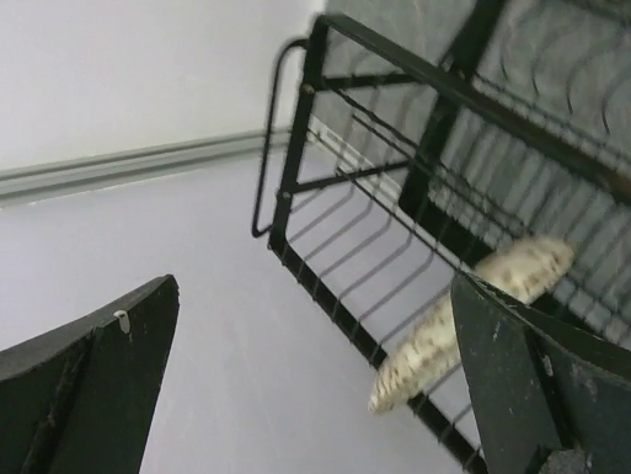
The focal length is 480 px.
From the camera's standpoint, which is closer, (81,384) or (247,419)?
(81,384)

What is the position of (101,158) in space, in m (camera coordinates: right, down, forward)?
(-0.267, -0.099, 0.599)

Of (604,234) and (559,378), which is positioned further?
(604,234)

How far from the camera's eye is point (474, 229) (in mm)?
531

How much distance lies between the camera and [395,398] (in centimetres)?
24.7

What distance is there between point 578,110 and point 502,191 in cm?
11.0

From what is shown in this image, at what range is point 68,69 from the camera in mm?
514

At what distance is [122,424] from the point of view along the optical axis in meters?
0.108

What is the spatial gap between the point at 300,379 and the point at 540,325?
15.30 inches

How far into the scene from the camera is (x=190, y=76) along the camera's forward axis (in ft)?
1.999

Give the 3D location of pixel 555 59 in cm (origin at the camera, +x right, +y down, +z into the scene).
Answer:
(21.0, -15.5, 41.2)

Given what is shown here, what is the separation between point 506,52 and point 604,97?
99mm

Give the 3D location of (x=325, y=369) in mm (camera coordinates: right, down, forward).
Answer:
(10, 131, 478)

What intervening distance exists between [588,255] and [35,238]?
0.560m

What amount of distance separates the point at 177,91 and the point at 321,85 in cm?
33.2

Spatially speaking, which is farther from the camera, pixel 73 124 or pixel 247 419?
pixel 73 124

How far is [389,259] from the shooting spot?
603 millimetres

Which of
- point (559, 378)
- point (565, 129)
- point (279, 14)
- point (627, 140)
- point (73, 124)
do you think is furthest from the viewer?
point (279, 14)

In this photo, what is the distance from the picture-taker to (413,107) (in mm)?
568

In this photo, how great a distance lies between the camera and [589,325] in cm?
45.0

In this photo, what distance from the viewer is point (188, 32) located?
1.871ft

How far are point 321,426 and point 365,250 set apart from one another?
242mm

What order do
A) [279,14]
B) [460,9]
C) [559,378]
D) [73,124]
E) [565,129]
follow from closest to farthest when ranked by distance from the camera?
[559,378], [565,129], [460,9], [73,124], [279,14]
